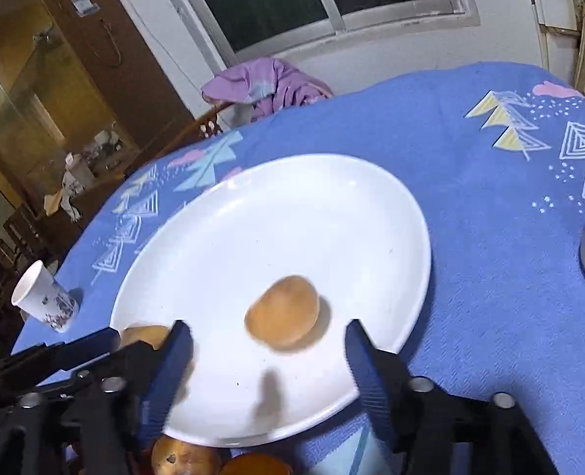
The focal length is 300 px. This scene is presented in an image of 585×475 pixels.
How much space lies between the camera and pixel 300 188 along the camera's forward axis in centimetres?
28.0

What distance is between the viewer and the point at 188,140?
3.650 feet

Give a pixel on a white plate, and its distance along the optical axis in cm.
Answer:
[267,218], 28.2 cm

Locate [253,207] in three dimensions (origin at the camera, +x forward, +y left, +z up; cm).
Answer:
(29.6, 3.9, 3.0)

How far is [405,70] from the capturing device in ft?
3.411

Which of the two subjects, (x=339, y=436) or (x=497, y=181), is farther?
(x=497, y=181)

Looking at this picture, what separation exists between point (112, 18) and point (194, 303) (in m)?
1.380

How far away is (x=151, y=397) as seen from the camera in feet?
0.226

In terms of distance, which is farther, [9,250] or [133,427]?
[9,250]

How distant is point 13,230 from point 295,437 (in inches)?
86.42

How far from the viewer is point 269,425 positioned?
128 millimetres

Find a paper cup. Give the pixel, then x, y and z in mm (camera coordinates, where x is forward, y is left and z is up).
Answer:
(44, 296), at (276, 306, -72)

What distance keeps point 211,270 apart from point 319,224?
0.343 feet

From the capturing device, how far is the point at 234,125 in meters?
1.348

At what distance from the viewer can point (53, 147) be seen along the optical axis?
1.238 meters

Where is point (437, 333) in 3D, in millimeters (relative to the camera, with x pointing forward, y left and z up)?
(158, -87, -55)

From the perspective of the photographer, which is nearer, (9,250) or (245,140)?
(245,140)

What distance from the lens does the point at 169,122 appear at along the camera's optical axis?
1236 mm

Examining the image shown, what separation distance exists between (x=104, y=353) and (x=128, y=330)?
34 millimetres
